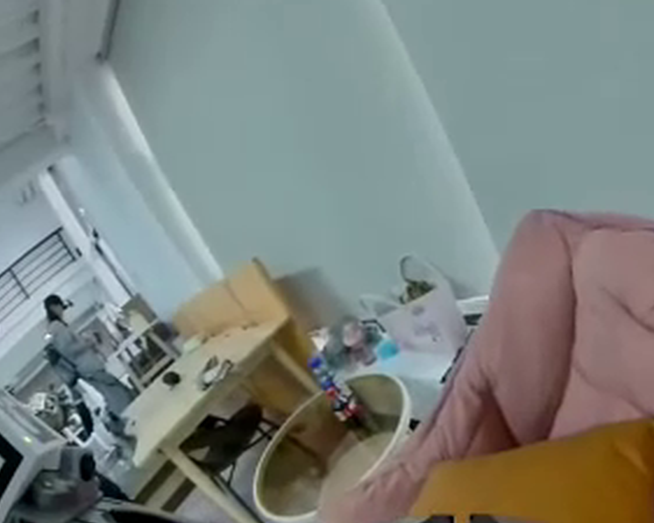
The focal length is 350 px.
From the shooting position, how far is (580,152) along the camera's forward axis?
0.599m

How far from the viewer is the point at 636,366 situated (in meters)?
0.283

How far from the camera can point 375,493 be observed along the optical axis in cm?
53.9

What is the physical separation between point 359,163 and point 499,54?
21.55 inches

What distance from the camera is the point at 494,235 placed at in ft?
2.806

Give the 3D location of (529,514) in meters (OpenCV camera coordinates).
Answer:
(0.199, 0.274, 0.268)

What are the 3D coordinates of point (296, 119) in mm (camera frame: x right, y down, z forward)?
(-113, -458, 1198)

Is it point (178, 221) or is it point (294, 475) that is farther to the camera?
point (178, 221)

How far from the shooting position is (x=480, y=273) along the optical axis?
1042 mm

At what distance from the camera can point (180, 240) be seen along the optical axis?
2106 millimetres

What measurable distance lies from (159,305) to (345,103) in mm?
2480

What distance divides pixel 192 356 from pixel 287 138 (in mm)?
1335

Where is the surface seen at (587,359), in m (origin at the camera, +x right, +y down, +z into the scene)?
(0.354, 0.128, 0.379)

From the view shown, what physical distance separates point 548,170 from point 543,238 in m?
0.296

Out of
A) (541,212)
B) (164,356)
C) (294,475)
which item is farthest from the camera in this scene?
(164,356)

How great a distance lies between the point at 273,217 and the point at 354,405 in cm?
87.8

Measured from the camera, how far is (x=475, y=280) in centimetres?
107.2

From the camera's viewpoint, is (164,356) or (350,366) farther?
(164,356)

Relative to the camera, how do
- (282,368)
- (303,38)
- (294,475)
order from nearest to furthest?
(303,38) → (294,475) → (282,368)

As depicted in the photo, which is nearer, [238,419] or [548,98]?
[548,98]

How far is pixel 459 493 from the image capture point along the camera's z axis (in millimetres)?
392

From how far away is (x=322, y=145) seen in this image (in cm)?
118.3

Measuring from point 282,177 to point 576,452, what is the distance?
1295 mm
